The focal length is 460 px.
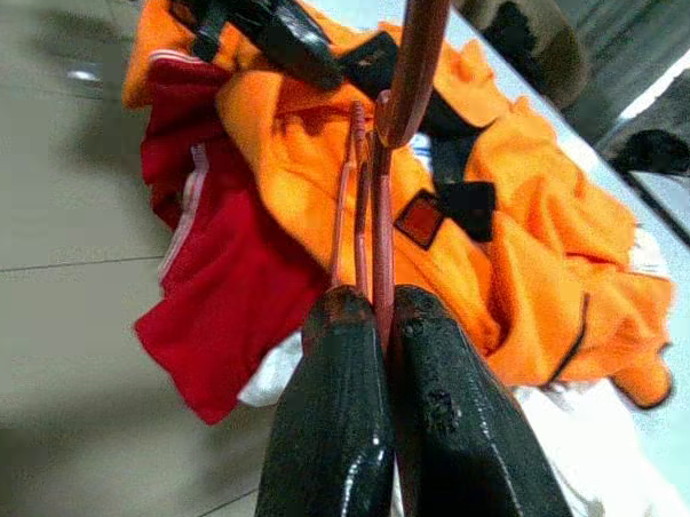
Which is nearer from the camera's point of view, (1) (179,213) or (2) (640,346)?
(2) (640,346)

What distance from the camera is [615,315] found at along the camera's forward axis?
0.286 metres

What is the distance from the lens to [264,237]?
0.280 meters

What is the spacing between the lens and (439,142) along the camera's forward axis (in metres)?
0.329

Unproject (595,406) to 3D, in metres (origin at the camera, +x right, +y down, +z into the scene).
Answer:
(0.173, 0.103, 0.319)

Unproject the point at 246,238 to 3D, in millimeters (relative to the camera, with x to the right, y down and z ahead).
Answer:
(-61, -12, 283)

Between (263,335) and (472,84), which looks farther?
(472,84)

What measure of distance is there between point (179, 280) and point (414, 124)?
0.289m

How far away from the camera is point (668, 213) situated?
84.9 cm

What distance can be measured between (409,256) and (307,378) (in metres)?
0.188

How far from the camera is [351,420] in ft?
0.191

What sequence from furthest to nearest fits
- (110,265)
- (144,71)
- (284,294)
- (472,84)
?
(110,265) > (472,84) > (144,71) > (284,294)

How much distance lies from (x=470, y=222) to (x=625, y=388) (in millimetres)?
209

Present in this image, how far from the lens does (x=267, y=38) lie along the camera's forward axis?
248mm

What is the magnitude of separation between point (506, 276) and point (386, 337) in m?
0.199

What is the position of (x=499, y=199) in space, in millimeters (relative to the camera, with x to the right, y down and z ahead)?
(107, -41, 322)

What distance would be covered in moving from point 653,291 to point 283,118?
0.268 meters

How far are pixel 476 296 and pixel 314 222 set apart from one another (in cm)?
10.0

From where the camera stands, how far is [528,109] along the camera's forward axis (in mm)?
669

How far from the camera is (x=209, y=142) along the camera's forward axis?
1.028ft

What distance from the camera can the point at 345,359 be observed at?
0.066m

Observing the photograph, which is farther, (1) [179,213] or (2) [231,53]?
(1) [179,213]

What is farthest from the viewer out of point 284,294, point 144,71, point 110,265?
point 110,265
